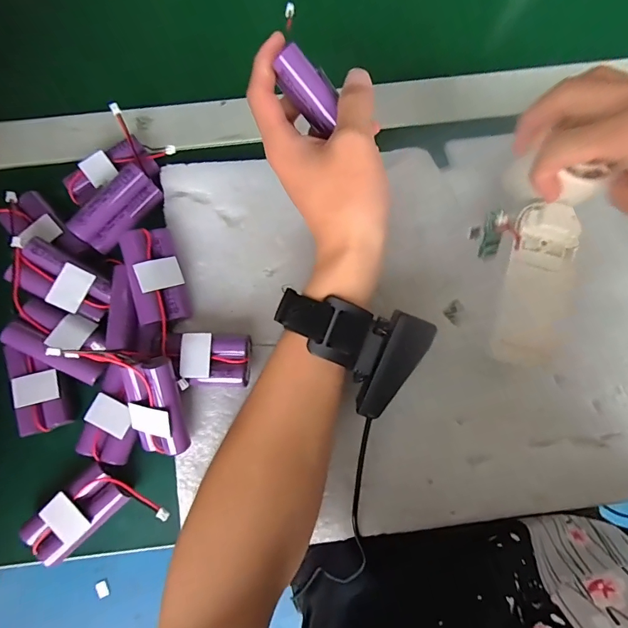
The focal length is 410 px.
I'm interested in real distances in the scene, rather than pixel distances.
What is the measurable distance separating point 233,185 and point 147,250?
0.08 meters

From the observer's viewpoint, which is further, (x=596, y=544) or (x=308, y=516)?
(x=596, y=544)

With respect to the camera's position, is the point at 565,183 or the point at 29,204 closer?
the point at 565,183

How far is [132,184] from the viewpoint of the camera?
0.975 ft

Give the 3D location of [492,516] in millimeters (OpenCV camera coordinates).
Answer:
(120, 136, 274)

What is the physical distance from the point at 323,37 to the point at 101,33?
0.44m

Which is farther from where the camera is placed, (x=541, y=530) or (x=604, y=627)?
(x=541, y=530)

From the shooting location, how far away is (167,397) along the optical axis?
0.26 m

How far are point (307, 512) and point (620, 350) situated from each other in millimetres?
249

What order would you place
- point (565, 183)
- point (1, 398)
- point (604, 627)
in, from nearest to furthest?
point (604, 627) < point (565, 183) < point (1, 398)

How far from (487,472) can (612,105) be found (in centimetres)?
23.4

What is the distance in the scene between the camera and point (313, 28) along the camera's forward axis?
2.857 ft

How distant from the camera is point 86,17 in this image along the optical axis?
26.60 inches

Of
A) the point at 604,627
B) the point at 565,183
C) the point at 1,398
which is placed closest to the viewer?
the point at 604,627

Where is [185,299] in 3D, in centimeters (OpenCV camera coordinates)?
(-9.2, -1.1, 29.3)

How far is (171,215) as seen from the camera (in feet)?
1.01

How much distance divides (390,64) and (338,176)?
86.8 cm

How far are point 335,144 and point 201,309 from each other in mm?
151

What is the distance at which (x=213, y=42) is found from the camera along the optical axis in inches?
32.48

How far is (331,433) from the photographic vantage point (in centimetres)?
24.7

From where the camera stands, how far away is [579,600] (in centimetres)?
21.2

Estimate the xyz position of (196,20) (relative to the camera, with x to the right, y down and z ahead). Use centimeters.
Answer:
(-22.9, -57.1, 79.4)

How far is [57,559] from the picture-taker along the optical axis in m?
0.27
